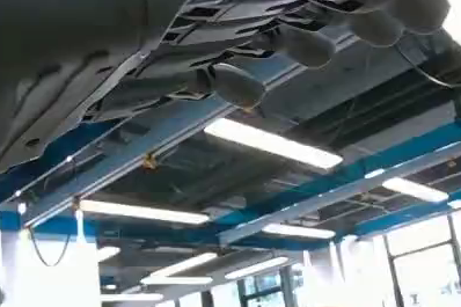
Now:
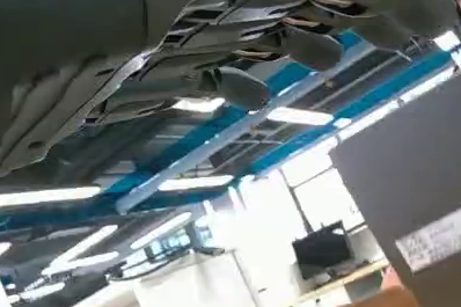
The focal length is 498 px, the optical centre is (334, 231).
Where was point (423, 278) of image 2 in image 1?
out of view
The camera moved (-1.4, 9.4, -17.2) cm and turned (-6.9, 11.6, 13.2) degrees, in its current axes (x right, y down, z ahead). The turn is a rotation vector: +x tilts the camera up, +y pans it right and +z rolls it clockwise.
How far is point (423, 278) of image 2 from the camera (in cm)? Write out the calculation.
Match in image 1: out of view, so can't triangulate
Depth ≈ 41.2 cm
